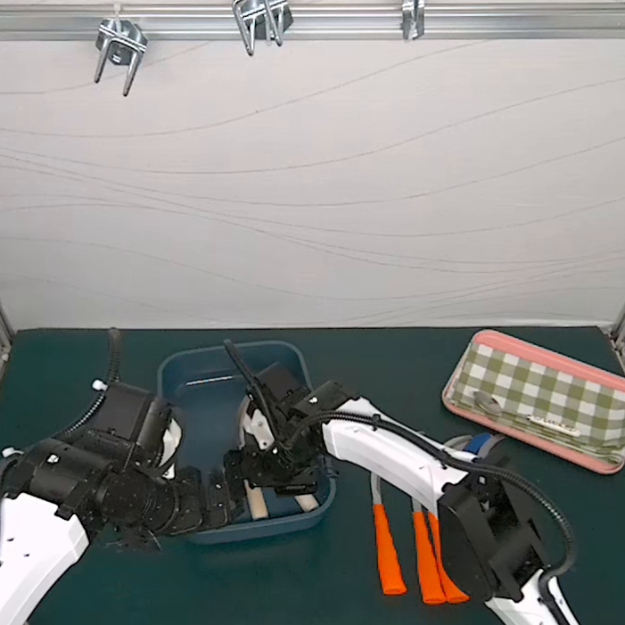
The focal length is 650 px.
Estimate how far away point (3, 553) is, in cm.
47.3
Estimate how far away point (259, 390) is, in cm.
84.7
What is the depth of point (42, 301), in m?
1.216
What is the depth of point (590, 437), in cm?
107.8
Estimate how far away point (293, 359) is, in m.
1.109
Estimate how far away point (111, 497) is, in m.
0.534
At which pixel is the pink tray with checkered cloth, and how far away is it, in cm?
(572, 409), 112.0 cm
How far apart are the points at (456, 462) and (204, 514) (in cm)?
26.1
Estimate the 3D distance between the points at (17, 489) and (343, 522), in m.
0.570
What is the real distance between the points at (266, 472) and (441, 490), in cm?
31.8
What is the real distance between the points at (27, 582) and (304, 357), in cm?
70.4
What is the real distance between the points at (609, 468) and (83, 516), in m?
0.857
